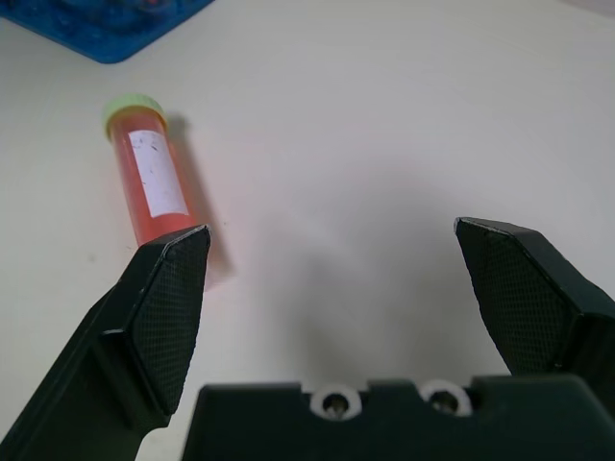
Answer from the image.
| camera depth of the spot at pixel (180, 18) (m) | 0.302 |
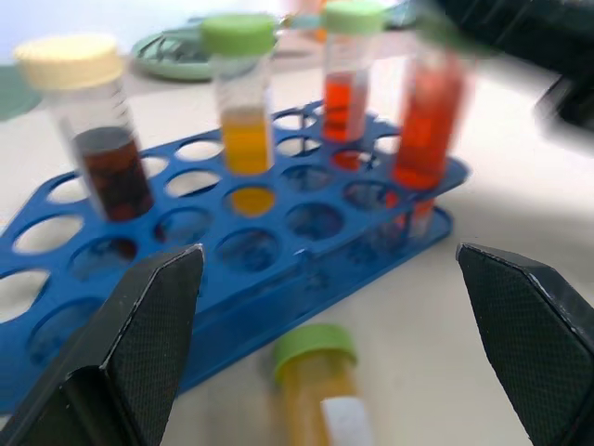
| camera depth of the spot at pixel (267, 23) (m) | 0.165 |
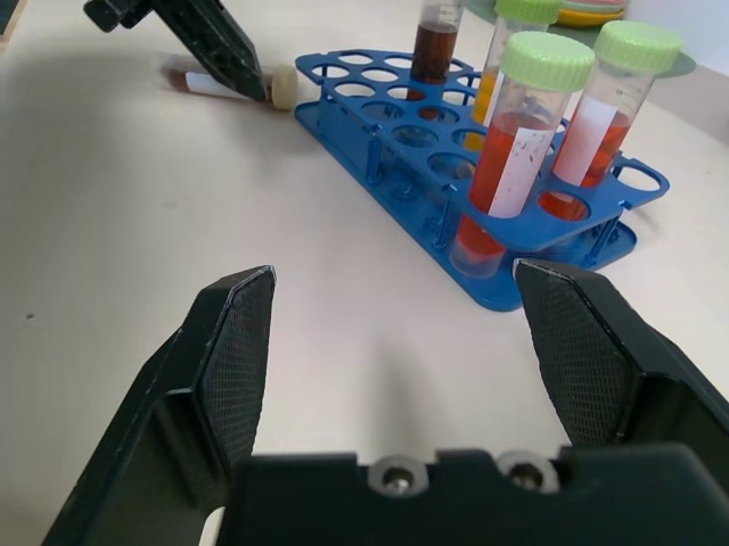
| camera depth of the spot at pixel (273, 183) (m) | 0.271 |
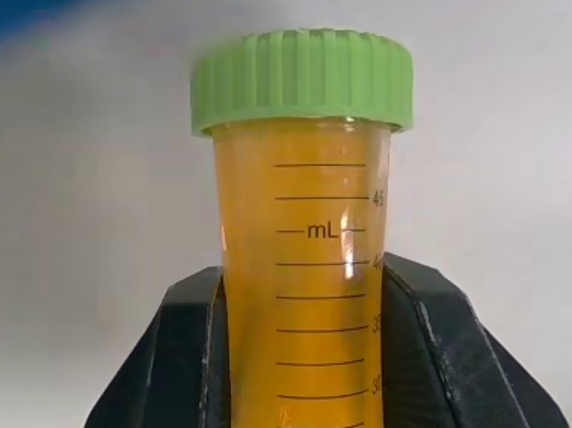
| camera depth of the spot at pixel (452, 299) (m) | 0.079 |
